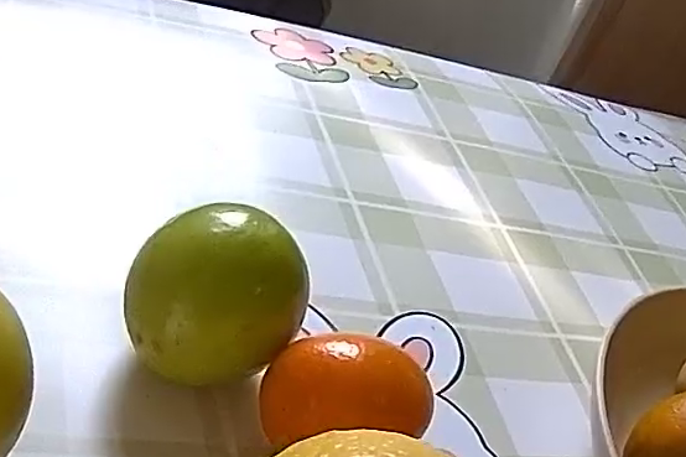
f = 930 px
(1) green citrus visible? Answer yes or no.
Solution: yes
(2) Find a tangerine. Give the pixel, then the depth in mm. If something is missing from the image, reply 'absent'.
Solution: (347, 389), 219 mm
